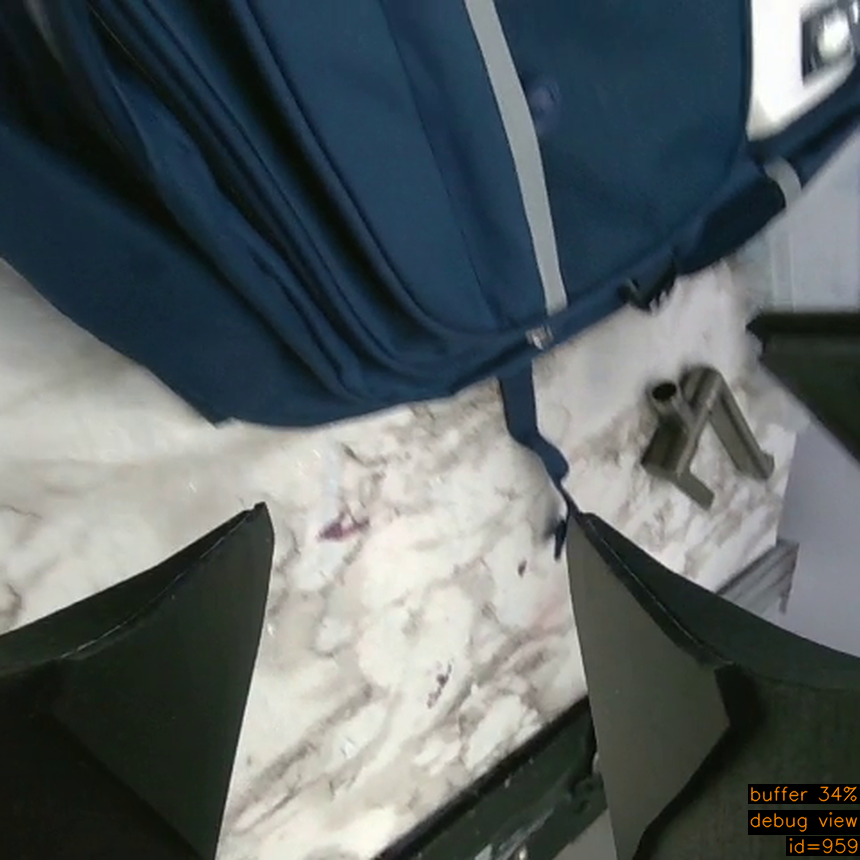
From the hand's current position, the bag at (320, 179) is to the left.
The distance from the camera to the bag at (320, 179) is 18.3 cm.
